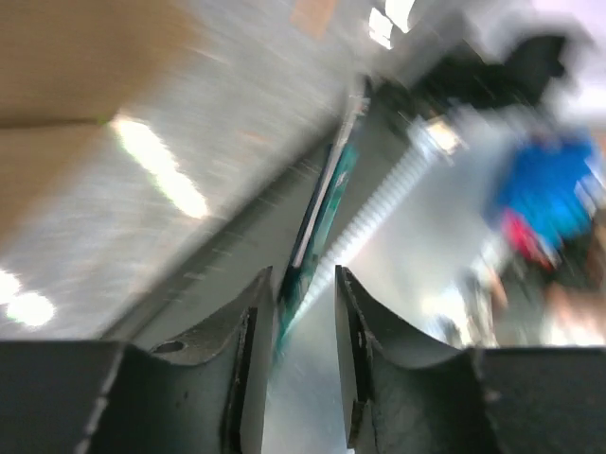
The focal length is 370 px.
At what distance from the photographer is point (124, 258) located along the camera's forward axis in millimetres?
257

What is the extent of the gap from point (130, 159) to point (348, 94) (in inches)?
8.72

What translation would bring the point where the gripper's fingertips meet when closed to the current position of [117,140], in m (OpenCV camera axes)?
(-0.119, -0.074, 0.084)

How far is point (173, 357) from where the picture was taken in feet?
0.21

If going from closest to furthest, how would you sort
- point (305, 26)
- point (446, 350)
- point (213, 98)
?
point (446, 350) → point (213, 98) → point (305, 26)

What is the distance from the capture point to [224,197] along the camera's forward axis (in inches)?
11.85

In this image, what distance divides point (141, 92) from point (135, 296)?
0.468 ft

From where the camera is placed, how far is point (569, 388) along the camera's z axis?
0.102 feet

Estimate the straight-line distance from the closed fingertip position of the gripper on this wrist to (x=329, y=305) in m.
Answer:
0.30

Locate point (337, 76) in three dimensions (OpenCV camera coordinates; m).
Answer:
(0.028, -0.145, 0.352)

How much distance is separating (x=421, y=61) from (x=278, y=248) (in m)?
0.28

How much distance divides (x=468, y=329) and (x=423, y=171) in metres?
0.48

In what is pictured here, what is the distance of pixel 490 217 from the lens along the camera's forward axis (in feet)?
2.43

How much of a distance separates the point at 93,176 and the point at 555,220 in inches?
35.39

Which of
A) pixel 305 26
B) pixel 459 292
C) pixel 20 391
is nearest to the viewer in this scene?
pixel 20 391

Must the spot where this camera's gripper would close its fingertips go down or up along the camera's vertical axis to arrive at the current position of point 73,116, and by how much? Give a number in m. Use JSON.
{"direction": "up", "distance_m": 0.078}

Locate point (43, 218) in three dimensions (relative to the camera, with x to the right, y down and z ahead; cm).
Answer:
(-15.6, -0.6, 21.6)

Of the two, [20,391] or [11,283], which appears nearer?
[20,391]

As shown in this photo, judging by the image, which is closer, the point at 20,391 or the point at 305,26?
the point at 20,391

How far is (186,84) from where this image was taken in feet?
0.83

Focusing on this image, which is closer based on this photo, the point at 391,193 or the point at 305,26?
the point at 305,26

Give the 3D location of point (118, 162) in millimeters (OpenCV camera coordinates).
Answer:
(-122, -43, 237)

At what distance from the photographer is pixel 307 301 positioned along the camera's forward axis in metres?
0.41

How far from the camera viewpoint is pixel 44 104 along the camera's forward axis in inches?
7.24

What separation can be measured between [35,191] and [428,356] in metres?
0.23

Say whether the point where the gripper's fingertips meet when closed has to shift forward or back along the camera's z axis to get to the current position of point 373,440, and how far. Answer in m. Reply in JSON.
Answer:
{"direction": "back", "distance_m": 0.078}

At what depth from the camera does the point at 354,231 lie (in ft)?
1.43
